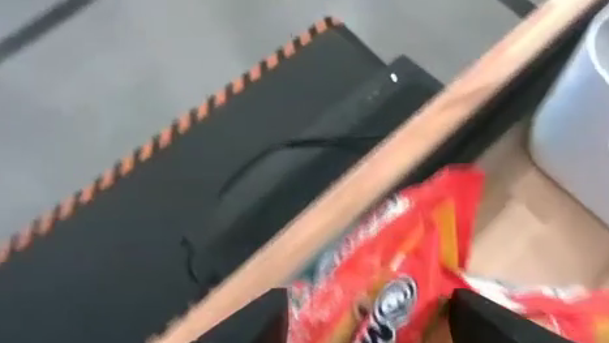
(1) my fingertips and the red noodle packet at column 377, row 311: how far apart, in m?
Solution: 0.005
